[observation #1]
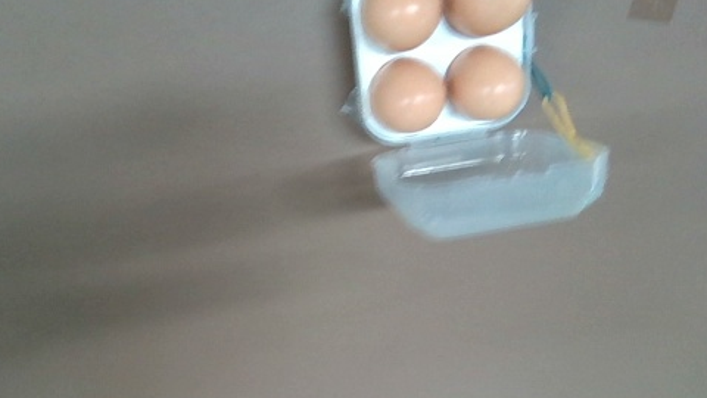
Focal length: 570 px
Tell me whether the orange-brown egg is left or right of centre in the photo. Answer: right
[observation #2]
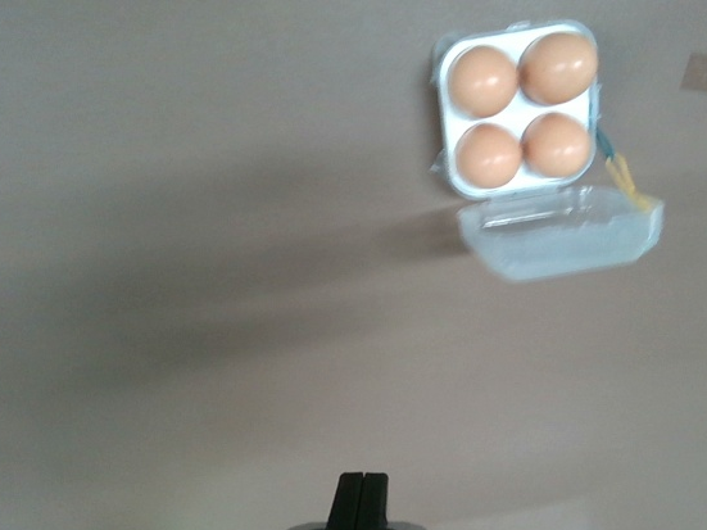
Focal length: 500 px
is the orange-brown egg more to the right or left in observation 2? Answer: right
